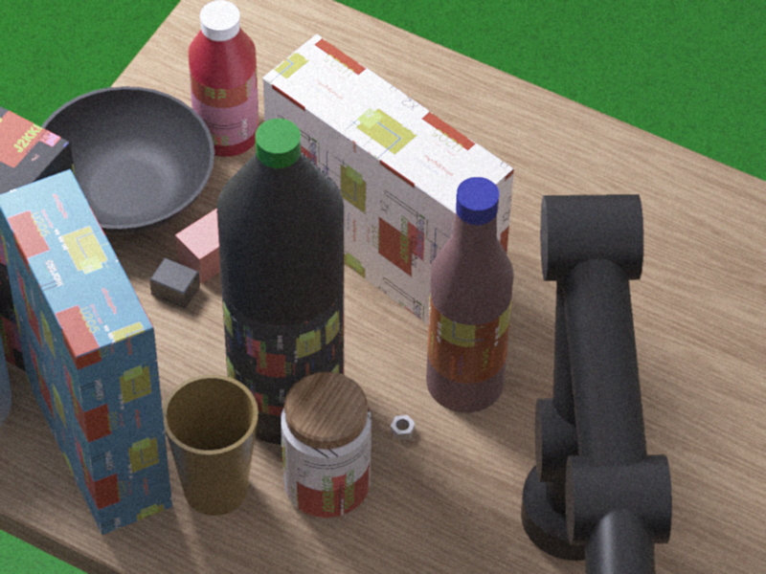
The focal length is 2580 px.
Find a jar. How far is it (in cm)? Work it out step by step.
Position in the image: (326, 444)
Opposite edges: (282, 444), (370, 444)
Size in pixels = 370 − 282 = 88 px
Actual size ≈ 6.2 cm
Depth = focal length × actual size / size in pixels = 2580 × 6.2 / 88 = 181.8 cm
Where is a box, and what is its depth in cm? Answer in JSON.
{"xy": [382, 166], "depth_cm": 190.3}
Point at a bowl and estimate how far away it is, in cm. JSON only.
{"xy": [135, 155], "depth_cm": 209.9}
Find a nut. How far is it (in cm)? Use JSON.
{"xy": [405, 422], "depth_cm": 194.9}
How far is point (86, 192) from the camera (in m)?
2.08
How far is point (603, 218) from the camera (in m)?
1.73
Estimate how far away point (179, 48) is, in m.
2.17
